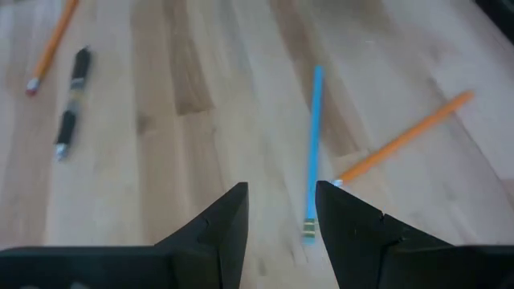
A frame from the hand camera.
To get my fingers lined up with the orange pencil near (x=405, y=137), which way and how far do I move sideways? Measure in centimeters. No need to be exact. Right: 12 cm.
How far is it from the fingertips to the light blue pencil near (x=314, y=144)? Measure in centimeters. No need to be exact. 14 cm.
